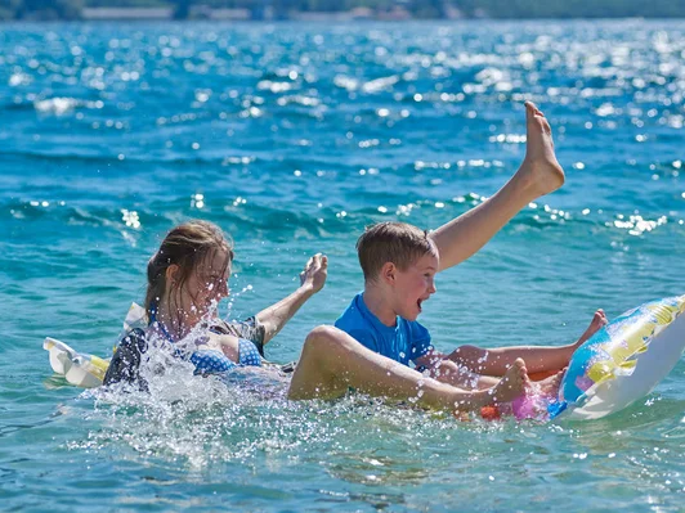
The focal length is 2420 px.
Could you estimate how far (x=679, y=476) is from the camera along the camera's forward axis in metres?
8.93

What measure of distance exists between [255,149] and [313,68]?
140 feet

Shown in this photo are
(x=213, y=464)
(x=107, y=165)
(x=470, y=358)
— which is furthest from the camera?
(x=107, y=165)

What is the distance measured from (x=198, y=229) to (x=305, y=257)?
8313 millimetres

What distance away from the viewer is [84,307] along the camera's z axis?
50.1ft

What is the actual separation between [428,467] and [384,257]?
143 cm

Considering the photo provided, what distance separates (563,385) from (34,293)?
6491mm

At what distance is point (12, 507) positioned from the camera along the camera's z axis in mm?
8389

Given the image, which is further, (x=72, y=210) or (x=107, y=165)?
(x=107, y=165)

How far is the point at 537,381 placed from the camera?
1102 centimetres

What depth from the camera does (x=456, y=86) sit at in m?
57.3

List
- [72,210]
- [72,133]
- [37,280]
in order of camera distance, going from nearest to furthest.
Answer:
[37,280], [72,210], [72,133]

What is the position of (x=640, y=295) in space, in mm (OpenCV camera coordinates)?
(1962, 254, 15924)

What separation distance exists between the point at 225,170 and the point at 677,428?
17907 millimetres

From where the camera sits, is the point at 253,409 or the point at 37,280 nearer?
the point at 253,409

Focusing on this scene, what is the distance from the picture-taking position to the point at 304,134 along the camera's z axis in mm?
35937

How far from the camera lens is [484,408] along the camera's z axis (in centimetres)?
959

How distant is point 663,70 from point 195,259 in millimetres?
63810

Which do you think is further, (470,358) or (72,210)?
(72,210)

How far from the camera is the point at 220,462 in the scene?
9.16m

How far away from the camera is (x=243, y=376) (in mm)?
10453

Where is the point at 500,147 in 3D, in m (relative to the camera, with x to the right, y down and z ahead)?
(2.18, -1.51, 33.38)

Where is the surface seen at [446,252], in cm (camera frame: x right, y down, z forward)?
(52, -2, 1220)
